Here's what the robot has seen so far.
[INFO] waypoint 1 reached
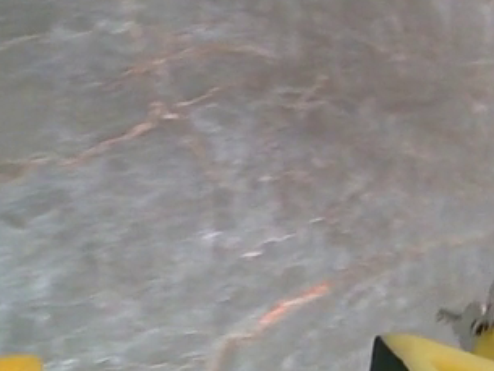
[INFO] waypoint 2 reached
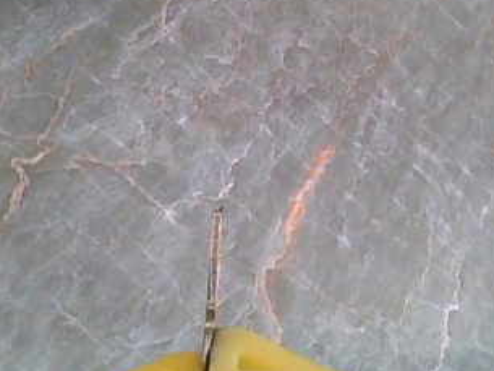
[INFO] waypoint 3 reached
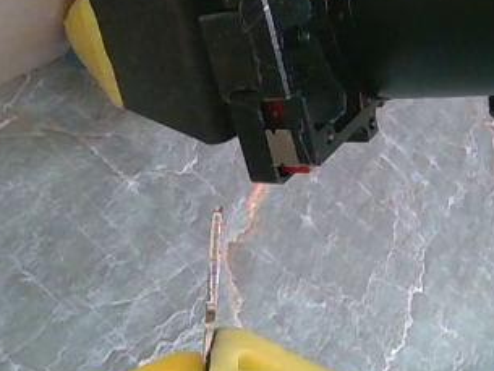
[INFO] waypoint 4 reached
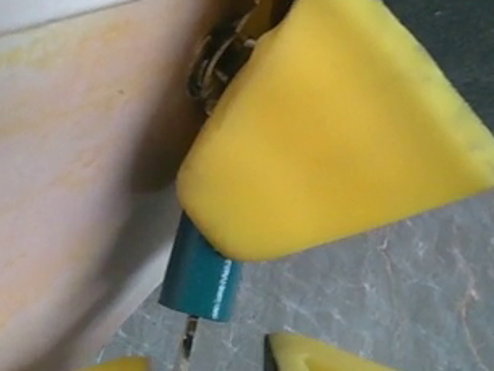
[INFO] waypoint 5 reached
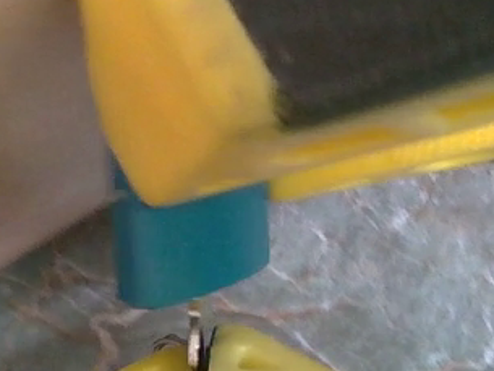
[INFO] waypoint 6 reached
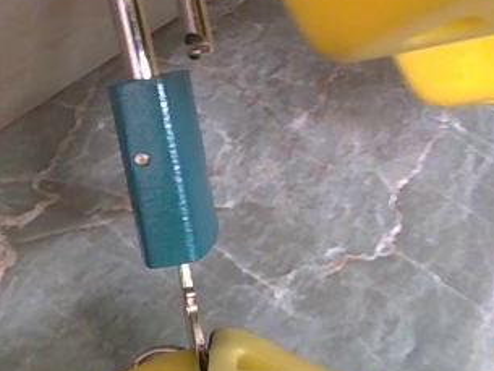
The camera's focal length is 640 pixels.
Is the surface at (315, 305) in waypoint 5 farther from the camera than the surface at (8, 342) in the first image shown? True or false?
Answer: False
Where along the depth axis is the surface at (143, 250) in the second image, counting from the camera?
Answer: 0.212 m
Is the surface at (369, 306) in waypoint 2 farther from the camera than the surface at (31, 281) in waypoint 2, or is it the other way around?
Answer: The surface at (369, 306) in waypoint 2
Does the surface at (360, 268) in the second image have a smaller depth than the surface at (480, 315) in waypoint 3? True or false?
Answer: True
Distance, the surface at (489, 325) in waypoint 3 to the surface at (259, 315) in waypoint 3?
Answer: 0.129 m
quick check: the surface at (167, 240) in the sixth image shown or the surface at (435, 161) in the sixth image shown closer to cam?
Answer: The surface at (167, 240) in the sixth image shown
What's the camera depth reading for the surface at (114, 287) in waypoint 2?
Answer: 0.201 m
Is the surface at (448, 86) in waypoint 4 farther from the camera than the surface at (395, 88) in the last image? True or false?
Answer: False
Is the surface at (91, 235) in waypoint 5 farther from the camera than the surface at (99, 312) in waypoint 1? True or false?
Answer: False
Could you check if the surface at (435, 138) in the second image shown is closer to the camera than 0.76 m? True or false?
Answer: True
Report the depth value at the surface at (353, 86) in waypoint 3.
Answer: 0.148 m
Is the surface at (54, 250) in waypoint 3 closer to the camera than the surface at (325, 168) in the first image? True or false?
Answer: True
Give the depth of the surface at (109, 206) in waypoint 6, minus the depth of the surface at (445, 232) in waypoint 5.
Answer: -0.023 m
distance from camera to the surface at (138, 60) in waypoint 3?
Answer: 0.167 m
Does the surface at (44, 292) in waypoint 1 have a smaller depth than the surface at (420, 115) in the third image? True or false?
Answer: True
